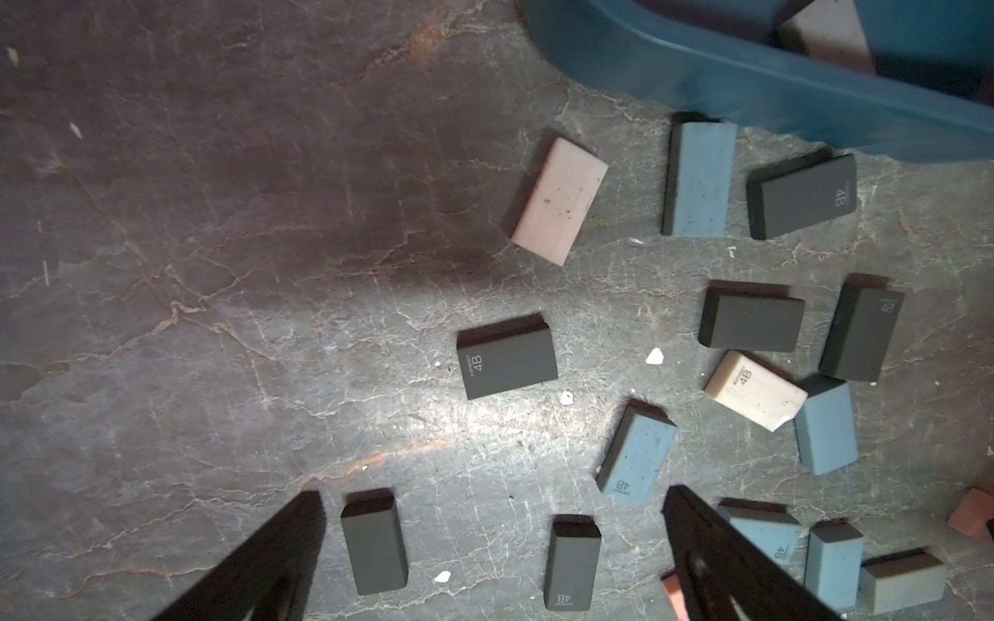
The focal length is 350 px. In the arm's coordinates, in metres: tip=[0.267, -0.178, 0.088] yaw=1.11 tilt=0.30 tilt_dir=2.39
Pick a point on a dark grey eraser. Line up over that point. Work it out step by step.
Dark grey eraser: at (370, 522)
Spot straight below the gripper: (480, 395)
Offset right in the image ~ -0.055 m
Offset up in the image ~ -0.061 m
Image right, in the arm's axes = (cos(yaw), sin(yaw)) = (cos(1.11), sin(1.11)) = (0.445, 0.896)
Image up, in the arm's axes = (-sin(yaw), cos(yaw)) = (-0.896, 0.445)
Move = offset right * image right + offset up * image up = -0.055 * (0.445, 0.896) + (-0.061) * (-0.896, 0.445) = (0.030, -0.076) m
New position = tip + move = (0.267, -0.178) + (0.030, -0.076) = (0.297, -0.254) m
Length of the move = sqrt(0.030**2 + (-0.076)**2) = 0.082 m
Lined up before moving (within 0.02 m)? 0.082 >= 0.02, so no
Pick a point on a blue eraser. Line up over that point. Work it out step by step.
Blue eraser: at (823, 421)
Spot straight below the gripper: (480, 395)
Offset right in the image ~ 0.178 m
Offset up in the image ~ -0.021 m
Image right, in the arm's axes = (cos(yaw), sin(yaw)) = (cos(1.11), sin(1.11)) = (0.445, 0.896)
Image up, in the arm's axes = (-sin(yaw), cos(yaw)) = (-0.896, 0.445)
Move = offset right * image right + offset up * image up = 0.178 * (0.445, 0.896) + (-0.021) * (-0.896, 0.445) = (0.098, 0.150) m
New position = tip + move = (0.267, -0.178) + (0.098, 0.150) = (0.365, -0.028) m
Length of the move = sqrt(0.098**2 + 0.150**2) = 0.179 m
Lined up before moving (within 0.02 m)? 0.179 >= 0.02, so no
